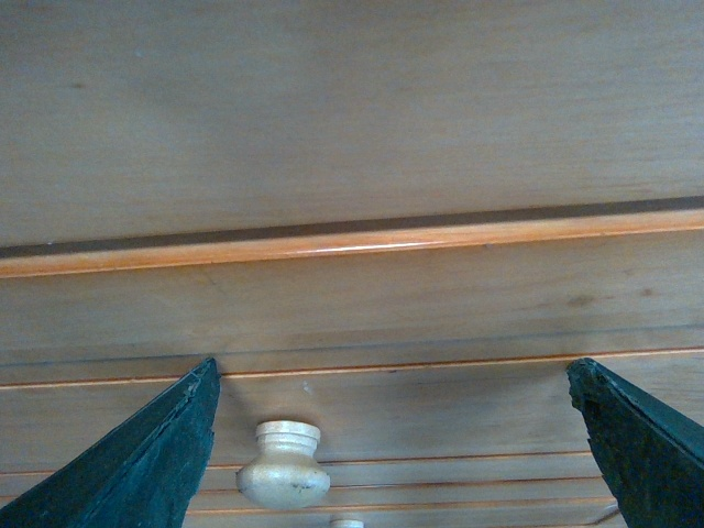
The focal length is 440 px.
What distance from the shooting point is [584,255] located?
72 millimetres

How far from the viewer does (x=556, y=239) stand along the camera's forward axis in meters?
0.070

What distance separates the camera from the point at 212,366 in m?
0.090

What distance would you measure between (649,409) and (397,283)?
51 mm

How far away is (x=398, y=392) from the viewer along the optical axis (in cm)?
10.9

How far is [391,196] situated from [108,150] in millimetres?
41

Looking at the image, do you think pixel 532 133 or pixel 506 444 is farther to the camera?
pixel 506 444

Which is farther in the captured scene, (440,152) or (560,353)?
(560,353)

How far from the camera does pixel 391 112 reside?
5.8cm

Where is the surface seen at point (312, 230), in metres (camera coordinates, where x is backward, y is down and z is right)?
(-0.069, -0.006, -0.006)

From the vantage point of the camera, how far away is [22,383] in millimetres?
105

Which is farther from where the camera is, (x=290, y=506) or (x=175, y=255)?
(x=290, y=506)

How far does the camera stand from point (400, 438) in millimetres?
131

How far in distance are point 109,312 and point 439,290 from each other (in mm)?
62

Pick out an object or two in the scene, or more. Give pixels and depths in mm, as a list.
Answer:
- round pale knob [285,464]: 113 mm

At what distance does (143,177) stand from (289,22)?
3.1cm

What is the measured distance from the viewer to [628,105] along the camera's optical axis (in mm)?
58

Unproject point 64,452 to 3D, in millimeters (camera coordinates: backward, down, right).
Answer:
(-136, 58, -91)
